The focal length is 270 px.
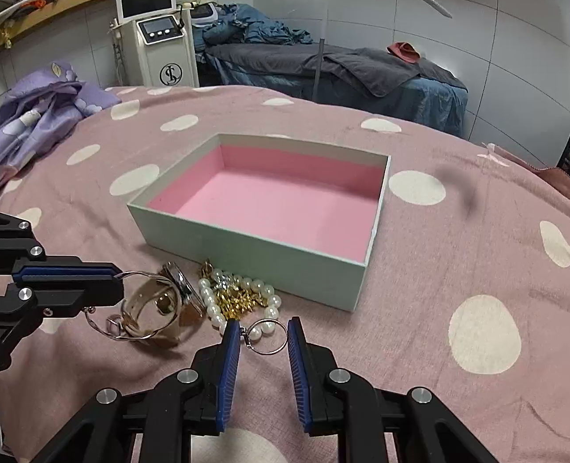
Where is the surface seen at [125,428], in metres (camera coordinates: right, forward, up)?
(-0.045, 0.052, -0.056)

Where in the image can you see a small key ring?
(266,338)

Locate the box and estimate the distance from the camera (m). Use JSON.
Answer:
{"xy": [247, 245], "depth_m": 0.172}

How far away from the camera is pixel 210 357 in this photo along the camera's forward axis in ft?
0.286

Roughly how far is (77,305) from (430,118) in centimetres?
100.8

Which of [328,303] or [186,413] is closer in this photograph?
[186,413]

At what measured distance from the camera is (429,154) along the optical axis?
1.093 ft

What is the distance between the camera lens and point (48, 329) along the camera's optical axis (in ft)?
0.483

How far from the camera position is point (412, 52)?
27.72 inches

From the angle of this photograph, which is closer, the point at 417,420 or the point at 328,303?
the point at 417,420

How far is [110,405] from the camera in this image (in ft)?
0.173

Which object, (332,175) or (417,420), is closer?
(417,420)

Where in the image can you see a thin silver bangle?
[129,312]

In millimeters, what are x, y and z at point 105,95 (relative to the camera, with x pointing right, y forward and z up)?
(-454, 524, 371)

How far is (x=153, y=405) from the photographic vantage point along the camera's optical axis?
0.187 ft

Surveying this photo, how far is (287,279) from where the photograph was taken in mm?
178

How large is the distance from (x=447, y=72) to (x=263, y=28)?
1.214 metres

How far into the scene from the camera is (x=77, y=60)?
44.31 inches

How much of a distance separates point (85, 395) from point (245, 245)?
0.507 feet

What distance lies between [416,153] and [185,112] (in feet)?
1.377
